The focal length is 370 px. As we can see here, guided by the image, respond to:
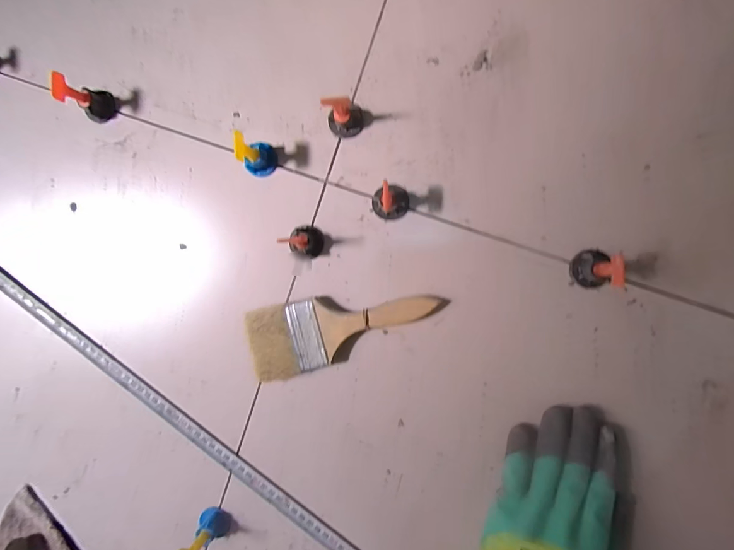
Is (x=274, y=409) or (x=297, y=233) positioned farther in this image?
(x=274, y=409)

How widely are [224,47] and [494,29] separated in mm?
255

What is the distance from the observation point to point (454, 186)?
1.124ft

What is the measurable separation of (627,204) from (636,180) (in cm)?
2.1

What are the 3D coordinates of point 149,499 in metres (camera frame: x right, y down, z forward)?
(-0.236, 0.243, 0.401)

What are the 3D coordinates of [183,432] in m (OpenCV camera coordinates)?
(-0.195, 0.168, 0.393)

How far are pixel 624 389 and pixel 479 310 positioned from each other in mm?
143

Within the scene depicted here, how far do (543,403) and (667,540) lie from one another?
0.156 metres

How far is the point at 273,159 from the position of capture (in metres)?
0.363

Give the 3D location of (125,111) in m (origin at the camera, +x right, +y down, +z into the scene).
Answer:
(-0.243, -0.164, 0.372)

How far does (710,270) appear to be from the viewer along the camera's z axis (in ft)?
1.049

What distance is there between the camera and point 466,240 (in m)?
0.345

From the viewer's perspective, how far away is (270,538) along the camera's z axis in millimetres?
384

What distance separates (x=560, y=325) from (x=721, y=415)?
156mm

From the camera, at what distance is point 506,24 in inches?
12.90

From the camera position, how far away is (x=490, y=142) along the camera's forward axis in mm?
336

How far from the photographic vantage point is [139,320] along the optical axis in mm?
407

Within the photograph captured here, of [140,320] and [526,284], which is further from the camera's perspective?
[140,320]

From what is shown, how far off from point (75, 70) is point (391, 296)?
1.271ft

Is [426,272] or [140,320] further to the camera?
[140,320]

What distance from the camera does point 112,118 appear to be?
0.374m
